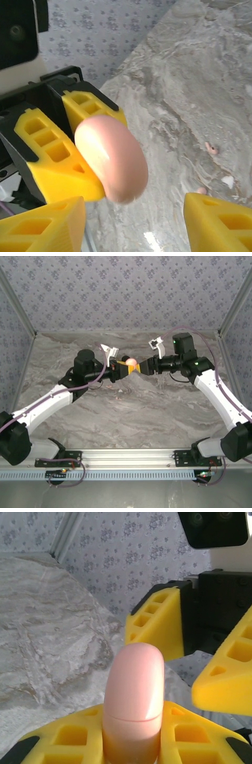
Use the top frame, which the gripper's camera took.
What's the depth to the case at 113,157? Measure in inches.
=> 3.3
how much behind the point at 99,99 is the point at 137,23
Measure in inches.
=> 23.4
Length of the straight line joining the point at 120,52 and the case at 113,157? Measure in inches.
=> 28.8
Measure how much further back the point at 120,52 is relative to the point at 178,76. Measure in inches.
=> 9.5
Give me the direct distance from the point at 100,66 to the point at 112,178. Measure in inches.
=> 28.1
depth check: the point at 25,80 vs the point at 100,66, which is farther
=> point at 100,66
